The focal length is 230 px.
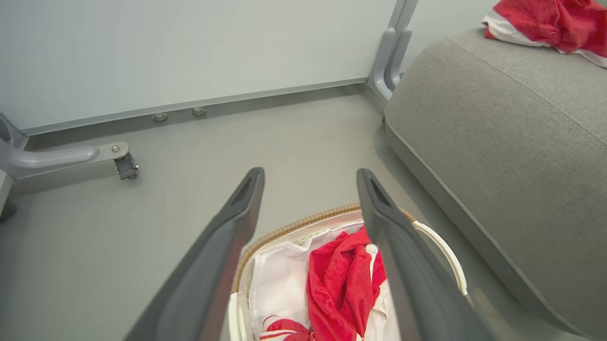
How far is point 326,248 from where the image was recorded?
1.181 feet

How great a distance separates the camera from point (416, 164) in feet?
1.661

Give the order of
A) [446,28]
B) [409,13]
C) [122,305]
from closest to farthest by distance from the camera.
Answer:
1. [122,305]
2. [409,13]
3. [446,28]

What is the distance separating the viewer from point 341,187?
0.545m

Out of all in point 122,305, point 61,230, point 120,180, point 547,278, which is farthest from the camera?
point 120,180

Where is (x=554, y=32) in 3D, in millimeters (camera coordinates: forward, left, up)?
(333, -389, 203)

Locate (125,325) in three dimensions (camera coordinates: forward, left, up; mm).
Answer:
(340, 275, -251)

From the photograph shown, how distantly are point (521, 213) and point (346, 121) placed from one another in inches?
18.00

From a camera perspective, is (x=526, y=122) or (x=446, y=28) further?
(x=446, y=28)

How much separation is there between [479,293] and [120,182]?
75.3cm

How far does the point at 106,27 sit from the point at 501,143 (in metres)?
0.680

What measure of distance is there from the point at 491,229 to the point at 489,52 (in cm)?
29.3

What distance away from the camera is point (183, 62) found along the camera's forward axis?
1.611 ft

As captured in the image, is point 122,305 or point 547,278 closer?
point 547,278

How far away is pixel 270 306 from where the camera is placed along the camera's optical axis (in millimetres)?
331

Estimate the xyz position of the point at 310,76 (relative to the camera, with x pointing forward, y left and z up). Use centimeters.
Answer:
(65.6, -2.0, 24.6)

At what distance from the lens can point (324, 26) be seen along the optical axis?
560 millimetres

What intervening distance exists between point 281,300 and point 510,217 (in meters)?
0.371

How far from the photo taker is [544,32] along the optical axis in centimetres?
33.5

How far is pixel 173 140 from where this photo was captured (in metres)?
0.571

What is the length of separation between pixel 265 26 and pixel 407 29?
41.6cm

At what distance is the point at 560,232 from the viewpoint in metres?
0.291
